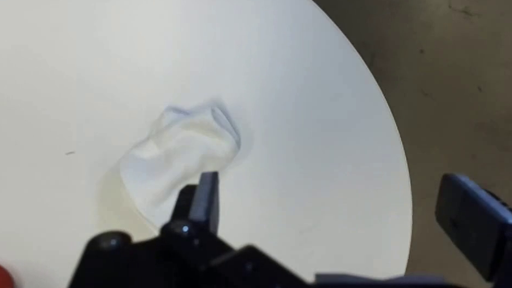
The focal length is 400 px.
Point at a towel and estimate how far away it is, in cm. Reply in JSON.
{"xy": [189, 147], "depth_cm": 50.9}
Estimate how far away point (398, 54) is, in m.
1.444
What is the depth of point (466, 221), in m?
0.141
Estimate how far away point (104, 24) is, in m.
0.458
